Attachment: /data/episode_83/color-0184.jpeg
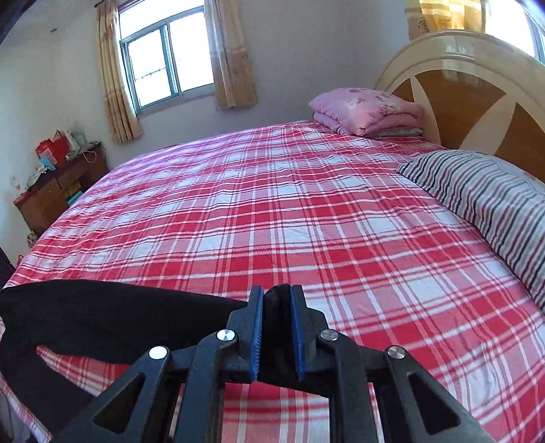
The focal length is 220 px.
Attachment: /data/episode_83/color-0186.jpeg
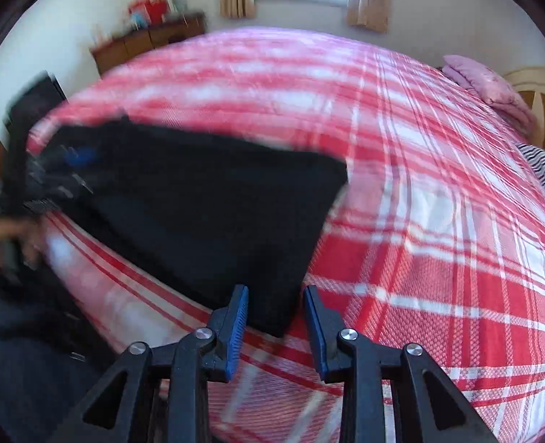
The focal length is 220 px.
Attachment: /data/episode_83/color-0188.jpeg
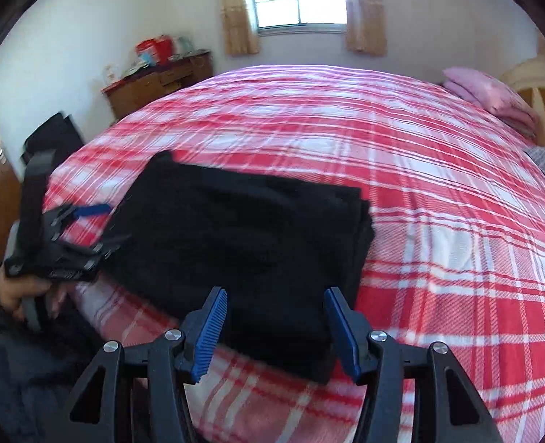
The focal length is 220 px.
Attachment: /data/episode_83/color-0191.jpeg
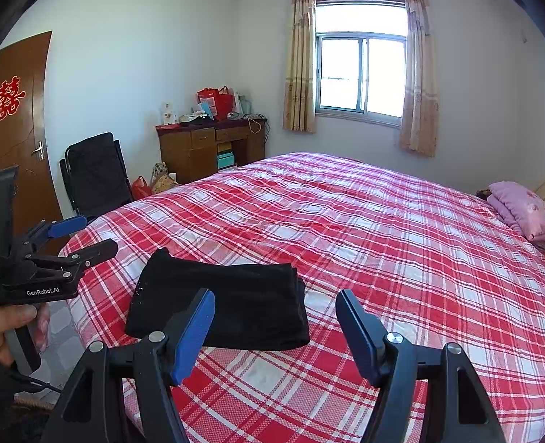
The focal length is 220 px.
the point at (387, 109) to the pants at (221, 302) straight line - 234.9 cm
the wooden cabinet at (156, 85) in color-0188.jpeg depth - 160.1 cm
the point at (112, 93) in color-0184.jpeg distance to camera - 160.6 cm
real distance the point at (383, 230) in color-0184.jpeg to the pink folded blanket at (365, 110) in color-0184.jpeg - 67.3 cm
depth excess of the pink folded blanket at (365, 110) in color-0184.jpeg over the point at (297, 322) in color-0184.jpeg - 71.4 cm
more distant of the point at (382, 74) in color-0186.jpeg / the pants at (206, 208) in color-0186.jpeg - the point at (382, 74) in color-0186.jpeg
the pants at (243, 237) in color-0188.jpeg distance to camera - 17.1 cm
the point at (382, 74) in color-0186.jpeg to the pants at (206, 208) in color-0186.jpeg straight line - 58.0 cm
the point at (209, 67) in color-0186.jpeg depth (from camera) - 42.0 cm
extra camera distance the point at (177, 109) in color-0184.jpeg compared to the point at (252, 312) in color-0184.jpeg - 183.8 cm
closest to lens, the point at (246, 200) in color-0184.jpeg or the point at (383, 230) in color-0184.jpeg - the point at (383, 230) in color-0184.jpeg
